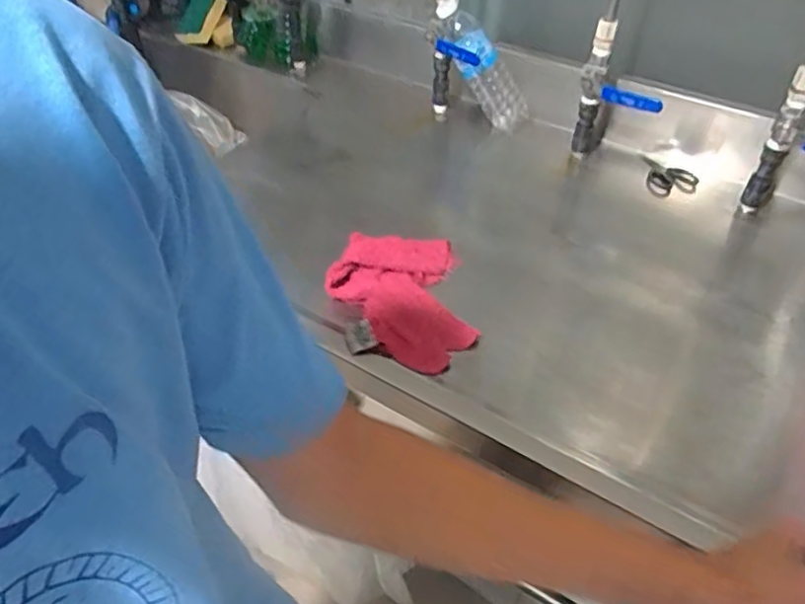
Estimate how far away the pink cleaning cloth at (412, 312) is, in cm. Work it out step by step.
Edges: (345, 334), (480, 334)
Real span: about 15.5 cm
Span in pixels = 480 - 345 = 135 px
Focal length: about 630 px
Distance from the camera = focal length * real span / span in pixels = 630 * 15.5 / 135 = 72.3 cm
